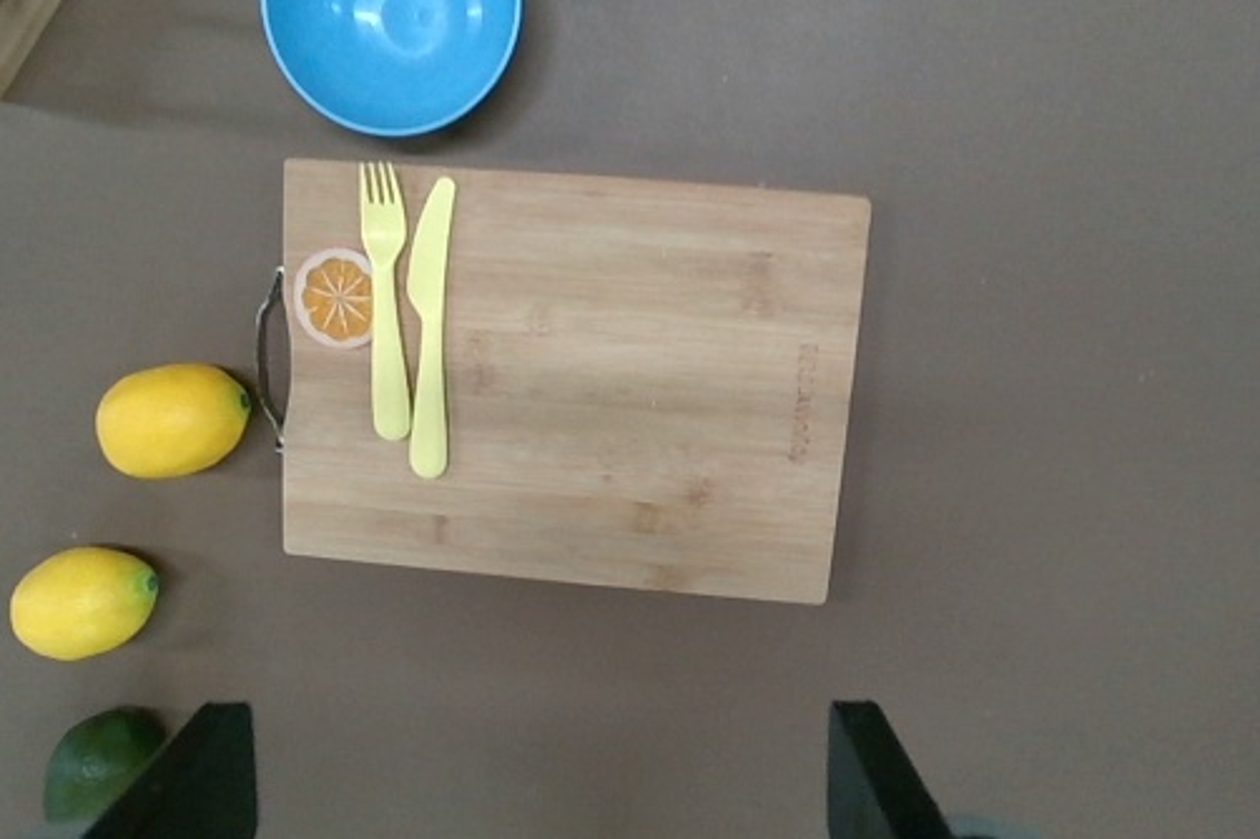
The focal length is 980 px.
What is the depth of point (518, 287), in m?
0.548
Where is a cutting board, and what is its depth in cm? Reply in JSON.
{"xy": [651, 332], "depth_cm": 54.8}
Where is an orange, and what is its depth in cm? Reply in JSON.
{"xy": [332, 282], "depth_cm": 55.2}
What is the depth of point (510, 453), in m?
0.566
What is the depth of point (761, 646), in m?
0.590
